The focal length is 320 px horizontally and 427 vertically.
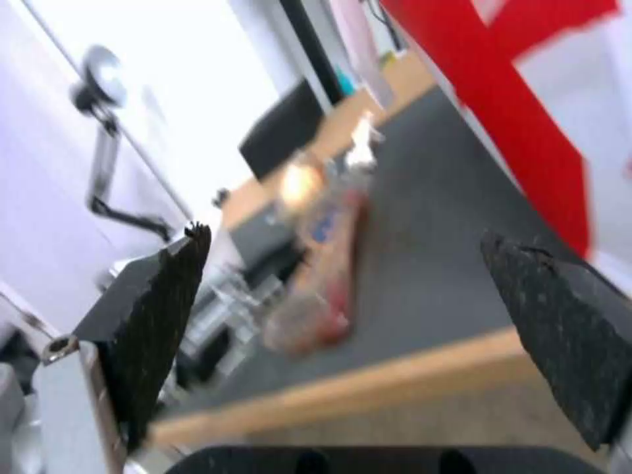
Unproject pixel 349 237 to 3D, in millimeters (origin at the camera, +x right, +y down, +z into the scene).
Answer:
(38, -1, 370)

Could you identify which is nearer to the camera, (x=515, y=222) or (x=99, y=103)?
(x=515, y=222)

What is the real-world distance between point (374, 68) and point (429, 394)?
19.1cm

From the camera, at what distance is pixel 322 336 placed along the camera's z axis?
32.2 centimetres

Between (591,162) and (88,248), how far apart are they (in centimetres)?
146.9

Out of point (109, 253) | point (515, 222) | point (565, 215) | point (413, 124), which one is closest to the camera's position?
point (565, 215)

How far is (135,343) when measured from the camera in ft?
0.256

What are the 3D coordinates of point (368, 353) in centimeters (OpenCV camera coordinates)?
(4.8, 7.9, 29.2)

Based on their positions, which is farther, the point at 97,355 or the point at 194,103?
the point at 194,103

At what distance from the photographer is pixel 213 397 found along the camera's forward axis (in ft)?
1.301

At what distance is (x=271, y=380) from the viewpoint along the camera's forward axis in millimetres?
352

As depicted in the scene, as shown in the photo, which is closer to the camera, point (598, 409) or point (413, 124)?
point (598, 409)

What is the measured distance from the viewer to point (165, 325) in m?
0.092

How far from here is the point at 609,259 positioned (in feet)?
0.583

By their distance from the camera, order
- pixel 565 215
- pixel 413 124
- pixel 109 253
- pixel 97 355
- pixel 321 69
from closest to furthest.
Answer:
pixel 97 355
pixel 565 215
pixel 413 124
pixel 321 69
pixel 109 253

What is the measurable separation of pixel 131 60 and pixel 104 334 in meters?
1.119

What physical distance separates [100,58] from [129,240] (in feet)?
2.078

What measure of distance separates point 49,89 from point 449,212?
4.435 feet

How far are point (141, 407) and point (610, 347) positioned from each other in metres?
0.112

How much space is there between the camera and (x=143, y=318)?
82mm

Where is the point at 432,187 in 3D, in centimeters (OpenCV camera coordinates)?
(13.7, -4.5, 37.7)

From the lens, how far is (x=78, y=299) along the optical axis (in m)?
1.148

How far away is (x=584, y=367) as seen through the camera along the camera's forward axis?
79mm
